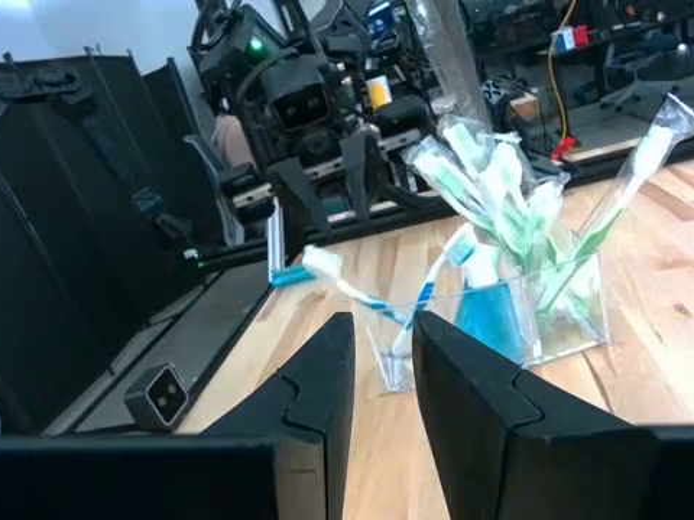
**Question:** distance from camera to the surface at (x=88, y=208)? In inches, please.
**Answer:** around 114in

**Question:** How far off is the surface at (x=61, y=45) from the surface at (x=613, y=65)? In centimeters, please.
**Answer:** around 444cm

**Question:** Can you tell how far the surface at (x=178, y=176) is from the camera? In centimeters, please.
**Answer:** around 380cm

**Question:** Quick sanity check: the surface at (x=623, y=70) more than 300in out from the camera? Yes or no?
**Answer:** no

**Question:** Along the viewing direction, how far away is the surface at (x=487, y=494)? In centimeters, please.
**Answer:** around 7cm

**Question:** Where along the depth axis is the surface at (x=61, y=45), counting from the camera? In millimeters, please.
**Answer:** around 3187mm

